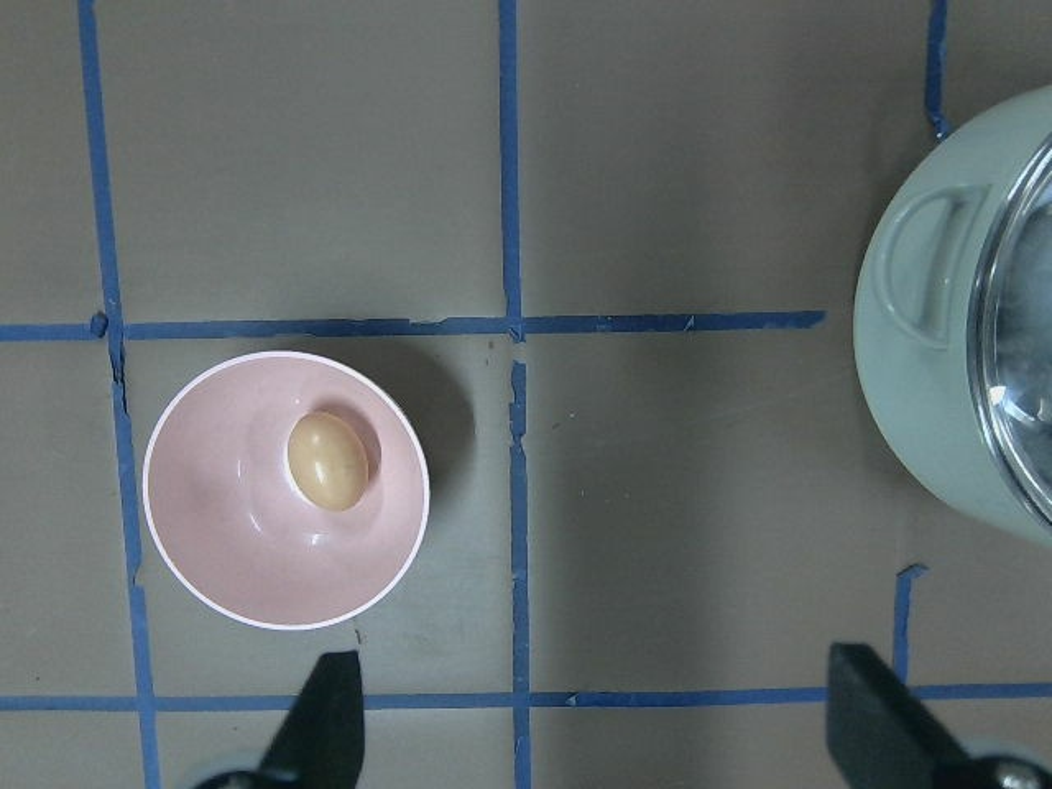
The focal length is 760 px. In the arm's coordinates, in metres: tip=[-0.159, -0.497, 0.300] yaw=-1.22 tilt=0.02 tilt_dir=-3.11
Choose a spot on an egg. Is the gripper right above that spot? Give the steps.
Egg: at (331, 462)
Spot straight below the gripper: (554, 430)
Error right in the picture ≈ -0.126 m
Error up in the picture ≈ -0.012 m
Picture right, in the arm's axes = (cos(yaw), sin(yaw)) = (cos(-1.22), sin(-1.22)) = (0.344, -0.939)
Picture up, in the arm's axes = (-sin(yaw), cos(yaw)) = (0.939, 0.344)
Move = error right × picture right + error up × picture up = -0.126 × (0.344, -0.939) + (-0.012) × (0.939, 0.344) = (-0.055, 0.114) m
Goal = tip + move = (-0.159, -0.497) + (-0.055, 0.114) = (-0.214, -0.383) m
Length of the move = √((-0.055)² + 0.114²) = 0.127 m
Lined up (within 0.02 m)? 0.127 ≥ 0.02, so no
